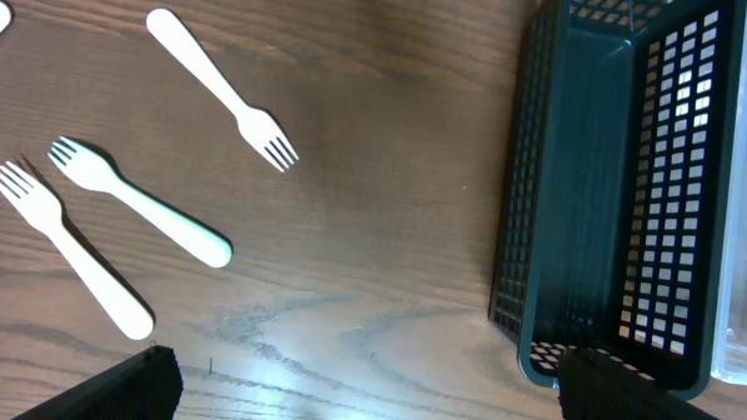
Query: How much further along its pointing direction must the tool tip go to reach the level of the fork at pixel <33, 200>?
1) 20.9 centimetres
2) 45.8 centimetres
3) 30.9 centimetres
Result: 1
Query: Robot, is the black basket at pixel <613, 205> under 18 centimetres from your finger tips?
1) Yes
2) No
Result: 2
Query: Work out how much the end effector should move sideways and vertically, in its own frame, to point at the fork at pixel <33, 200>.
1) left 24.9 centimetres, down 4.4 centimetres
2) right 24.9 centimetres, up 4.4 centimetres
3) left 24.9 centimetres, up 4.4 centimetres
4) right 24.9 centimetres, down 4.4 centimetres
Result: 1
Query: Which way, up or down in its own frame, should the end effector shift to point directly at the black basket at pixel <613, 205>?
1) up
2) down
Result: 2
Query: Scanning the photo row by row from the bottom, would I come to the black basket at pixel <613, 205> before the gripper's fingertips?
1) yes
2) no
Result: 2
